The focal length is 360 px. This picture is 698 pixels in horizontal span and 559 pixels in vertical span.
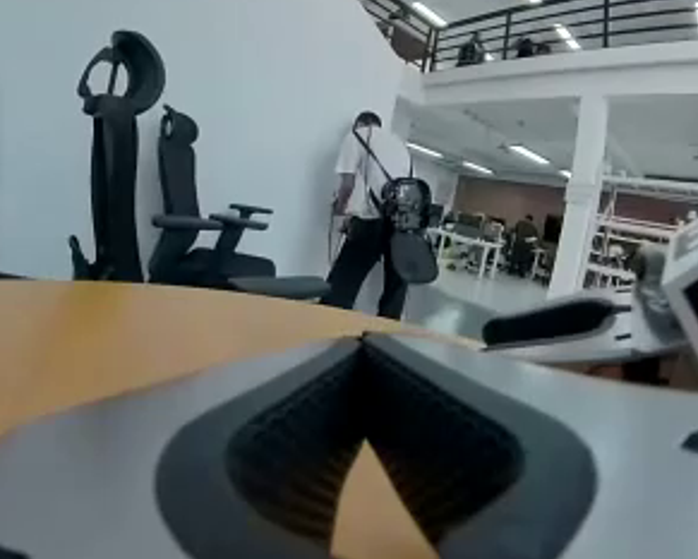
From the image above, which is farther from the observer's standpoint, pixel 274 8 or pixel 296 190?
pixel 296 190

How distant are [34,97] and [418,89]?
5.066m

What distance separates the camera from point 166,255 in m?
1.754

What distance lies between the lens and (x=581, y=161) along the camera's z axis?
3.475 metres

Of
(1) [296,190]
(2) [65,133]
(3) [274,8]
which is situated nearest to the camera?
(2) [65,133]

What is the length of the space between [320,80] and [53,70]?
167.7 centimetres

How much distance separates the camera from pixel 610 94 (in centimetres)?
316.2

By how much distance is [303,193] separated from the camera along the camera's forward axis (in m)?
2.538

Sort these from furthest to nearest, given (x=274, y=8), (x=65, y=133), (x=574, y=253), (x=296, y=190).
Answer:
(x=574, y=253)
(x=296, y=190)
(x=274, y=8)
(x=65, y=133)

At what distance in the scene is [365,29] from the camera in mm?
2370

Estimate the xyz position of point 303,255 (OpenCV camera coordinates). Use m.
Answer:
(-0.337, -0.170, 2.717)

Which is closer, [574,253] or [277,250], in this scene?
[277,250]

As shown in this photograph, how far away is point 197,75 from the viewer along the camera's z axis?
174.2 cm

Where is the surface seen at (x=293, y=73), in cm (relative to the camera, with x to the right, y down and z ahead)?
(-38.9, -135.1, 212.9)

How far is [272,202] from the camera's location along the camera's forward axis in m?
2.378

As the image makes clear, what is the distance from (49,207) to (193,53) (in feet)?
3.717

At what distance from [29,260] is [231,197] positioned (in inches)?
46.40

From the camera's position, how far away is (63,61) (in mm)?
1287

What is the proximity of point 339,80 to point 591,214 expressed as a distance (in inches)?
120.44

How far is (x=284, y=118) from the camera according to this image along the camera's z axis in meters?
2.216

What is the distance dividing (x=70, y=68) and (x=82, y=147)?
1.328ft

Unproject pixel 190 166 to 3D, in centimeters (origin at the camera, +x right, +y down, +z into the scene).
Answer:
(-87.3, -57.2, 182.7)

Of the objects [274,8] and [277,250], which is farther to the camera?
[277,250]
